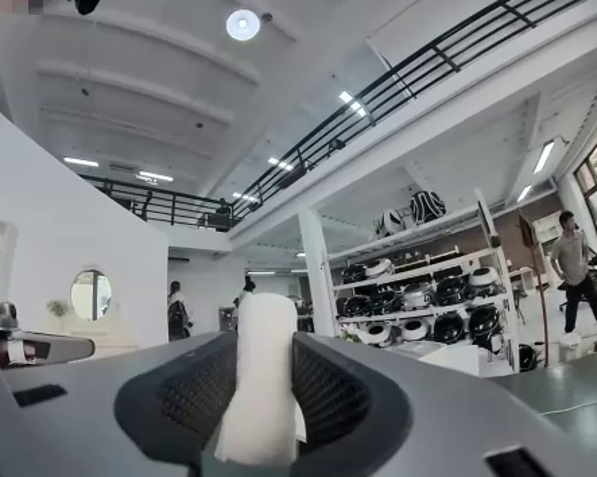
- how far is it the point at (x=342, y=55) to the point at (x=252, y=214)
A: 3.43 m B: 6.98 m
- A
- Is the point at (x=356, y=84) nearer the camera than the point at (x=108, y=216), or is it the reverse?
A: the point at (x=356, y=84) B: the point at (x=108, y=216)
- B
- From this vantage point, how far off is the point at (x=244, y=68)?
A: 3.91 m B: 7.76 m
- A
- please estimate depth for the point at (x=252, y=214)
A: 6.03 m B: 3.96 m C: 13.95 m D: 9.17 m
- B
